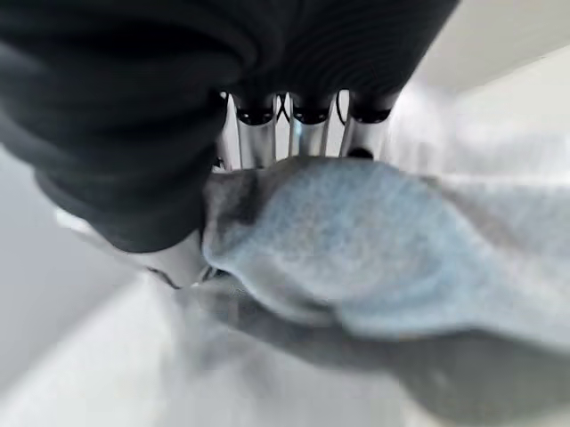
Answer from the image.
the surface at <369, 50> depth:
2.7 inches.
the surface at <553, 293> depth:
4.1 inches.
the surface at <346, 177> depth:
4.0 inches.
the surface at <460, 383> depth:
5.7 inches.
